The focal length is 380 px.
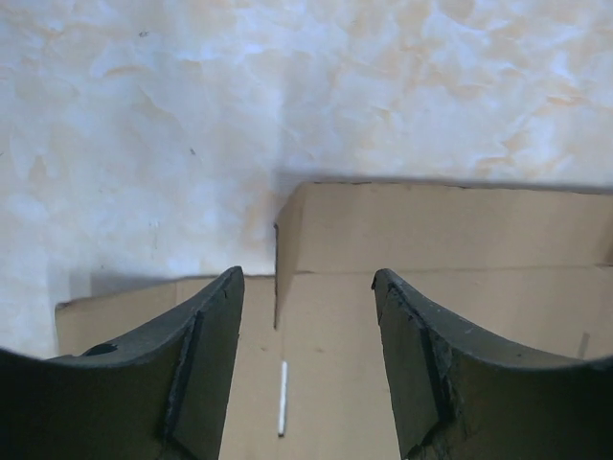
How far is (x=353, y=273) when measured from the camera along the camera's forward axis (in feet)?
0.784

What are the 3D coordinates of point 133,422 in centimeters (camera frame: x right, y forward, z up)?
(-2.9, 6.0, -3.1)

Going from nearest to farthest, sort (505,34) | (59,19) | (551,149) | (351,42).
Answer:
(59,19), (351,42), (505,34), (551,149)

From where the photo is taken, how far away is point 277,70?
195mm

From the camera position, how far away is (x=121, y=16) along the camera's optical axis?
172 millimetres

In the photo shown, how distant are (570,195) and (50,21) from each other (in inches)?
12.85

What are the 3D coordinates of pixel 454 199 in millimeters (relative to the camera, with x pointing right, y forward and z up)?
(93, 243, 20)

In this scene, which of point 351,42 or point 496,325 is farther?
point 496,325

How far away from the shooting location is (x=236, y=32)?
0.609ft

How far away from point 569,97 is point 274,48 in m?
0.196

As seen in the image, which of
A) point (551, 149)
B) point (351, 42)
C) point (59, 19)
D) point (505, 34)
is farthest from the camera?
point (551, 149)

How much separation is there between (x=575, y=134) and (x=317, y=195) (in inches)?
7.29

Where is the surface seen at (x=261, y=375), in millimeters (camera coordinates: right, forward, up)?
(-33, 242, -94)

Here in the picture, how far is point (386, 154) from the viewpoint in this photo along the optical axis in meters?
0.223

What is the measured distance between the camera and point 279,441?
26.0 cm

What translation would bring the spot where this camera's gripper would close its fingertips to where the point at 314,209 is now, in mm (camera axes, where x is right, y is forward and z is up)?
(1, 72, 32)

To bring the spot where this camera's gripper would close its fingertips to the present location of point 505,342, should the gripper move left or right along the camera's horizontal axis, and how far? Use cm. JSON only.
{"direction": "right", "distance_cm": 4.1}

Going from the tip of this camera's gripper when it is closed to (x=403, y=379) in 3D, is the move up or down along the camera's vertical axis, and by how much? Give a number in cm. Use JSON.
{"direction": "down", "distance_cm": 2.3}

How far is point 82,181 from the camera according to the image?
18.7 cm

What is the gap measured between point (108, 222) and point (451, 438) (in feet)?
0.613

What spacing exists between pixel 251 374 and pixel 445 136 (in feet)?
0.634

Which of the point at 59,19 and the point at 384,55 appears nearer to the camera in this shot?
the point at 59,19

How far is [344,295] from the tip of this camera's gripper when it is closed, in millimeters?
97

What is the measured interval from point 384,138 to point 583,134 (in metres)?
0.149

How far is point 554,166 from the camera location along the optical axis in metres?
0.255

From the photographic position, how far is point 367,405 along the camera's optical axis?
27.1cm

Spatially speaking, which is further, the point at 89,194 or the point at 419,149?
the point at 419,149
